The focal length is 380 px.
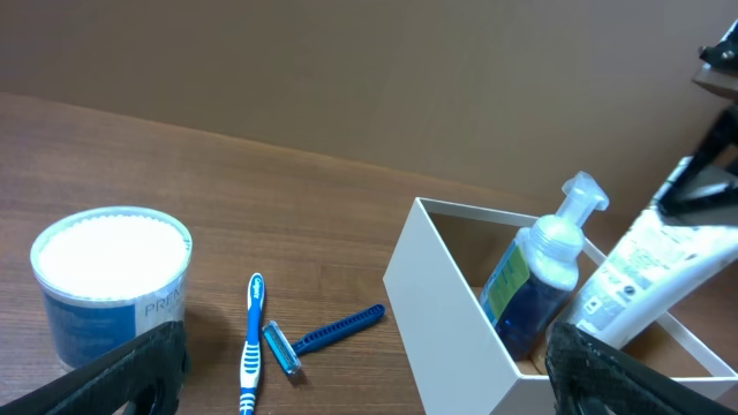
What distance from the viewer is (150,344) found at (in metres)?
0.080

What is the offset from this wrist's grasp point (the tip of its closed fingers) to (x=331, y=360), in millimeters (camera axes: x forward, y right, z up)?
(196, -30, -84)

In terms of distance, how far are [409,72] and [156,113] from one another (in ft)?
1.248

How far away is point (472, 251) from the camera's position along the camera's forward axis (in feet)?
1.282

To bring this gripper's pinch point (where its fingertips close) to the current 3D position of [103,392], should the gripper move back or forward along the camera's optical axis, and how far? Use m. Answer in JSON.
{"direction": "back", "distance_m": 0.028}

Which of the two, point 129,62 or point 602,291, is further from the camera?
point 129,62

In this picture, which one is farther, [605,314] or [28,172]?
[28,172]

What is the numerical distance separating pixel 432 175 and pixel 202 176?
1.273ft

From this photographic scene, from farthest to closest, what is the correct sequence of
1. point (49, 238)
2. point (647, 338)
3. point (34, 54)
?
point (34, 54) → point (647, 338) → point (49, 238)

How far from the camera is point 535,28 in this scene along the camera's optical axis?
1.850 ft

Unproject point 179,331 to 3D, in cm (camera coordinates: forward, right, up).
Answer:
(9.3, -4.8, -3.1)

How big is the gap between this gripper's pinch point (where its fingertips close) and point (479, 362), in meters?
0.157

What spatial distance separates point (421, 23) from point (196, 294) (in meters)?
0.460

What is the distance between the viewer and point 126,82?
0.513m

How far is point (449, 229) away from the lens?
36.7cm

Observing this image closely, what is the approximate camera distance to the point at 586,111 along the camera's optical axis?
657mm

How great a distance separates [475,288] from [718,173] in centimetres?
23.5

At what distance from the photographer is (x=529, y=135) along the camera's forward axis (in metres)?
0.665

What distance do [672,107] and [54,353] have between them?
92.3 cm

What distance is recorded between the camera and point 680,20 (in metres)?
0.594

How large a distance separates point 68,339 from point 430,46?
53.5cm

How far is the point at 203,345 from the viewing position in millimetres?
271

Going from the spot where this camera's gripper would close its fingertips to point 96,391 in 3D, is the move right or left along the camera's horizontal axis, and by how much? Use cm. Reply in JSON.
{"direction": "left", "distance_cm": 4.7}

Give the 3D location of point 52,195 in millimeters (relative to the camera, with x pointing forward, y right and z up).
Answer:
(357, -307, 13)

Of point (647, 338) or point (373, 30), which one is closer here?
point (647, 338)

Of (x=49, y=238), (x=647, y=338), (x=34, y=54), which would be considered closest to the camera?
(x=49, y=238)

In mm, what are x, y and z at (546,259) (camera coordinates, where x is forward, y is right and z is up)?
(316, 148, -43)
